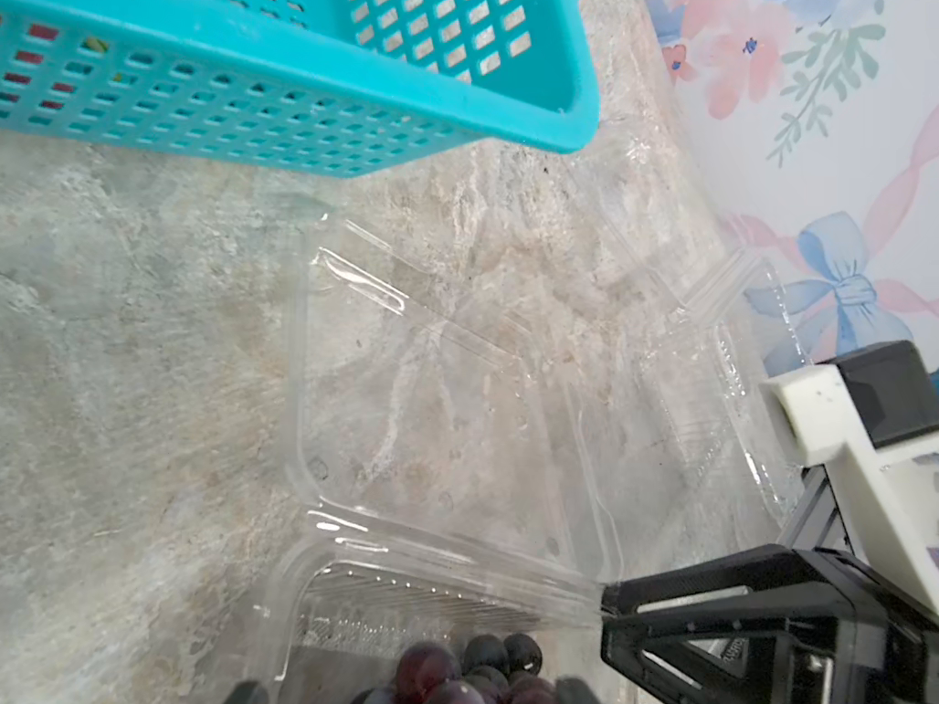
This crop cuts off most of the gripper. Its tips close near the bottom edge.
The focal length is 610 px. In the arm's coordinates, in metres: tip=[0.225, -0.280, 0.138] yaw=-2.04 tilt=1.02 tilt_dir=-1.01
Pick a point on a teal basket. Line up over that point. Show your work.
Teal basket: at (314, 7)
Spot straight below the gripper: (148, 652)
Error right in the picture ≈ 0.033 m
Error up in the picture ≈ 0.252 m
Picture right, in the arm's axes = (cos(yaw), sin(yaw)) = (cos(-2.04), sin(-2.04)) = (-0.452, -0.892)
Picture up, in the arm's axes = (-sin(yaw), cos(yaw)) = (0.892, -0.452)
Move = error right · picture right + error up · picture up = 0.033 · (-0.452, -0.892) + 0.252 · (0.892, -0.452) = (0.210, -0.143) m
New position = tip + move = (0.225, -0.280) + (0.210, -0.143) = (0.435, -0.423) m
Length of the move = √(0.210² + (-0.143)²) = 0.254 m
Already lined up (within 0.02 m)? 0.254 ≥ 0.02, so no
